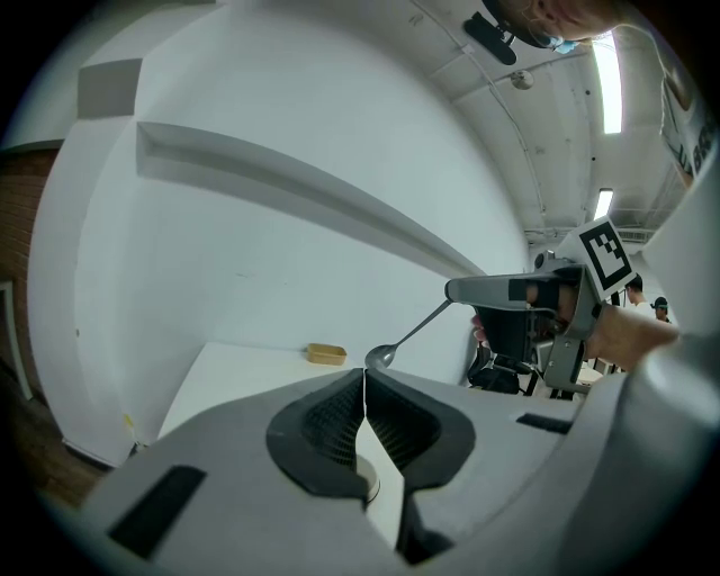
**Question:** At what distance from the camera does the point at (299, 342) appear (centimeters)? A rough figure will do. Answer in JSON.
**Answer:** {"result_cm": 71}

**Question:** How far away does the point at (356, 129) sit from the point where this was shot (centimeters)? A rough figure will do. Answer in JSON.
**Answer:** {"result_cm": 60}

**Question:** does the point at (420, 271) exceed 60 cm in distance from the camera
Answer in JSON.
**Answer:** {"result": true}

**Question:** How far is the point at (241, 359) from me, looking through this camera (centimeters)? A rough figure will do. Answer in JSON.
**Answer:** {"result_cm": 50}

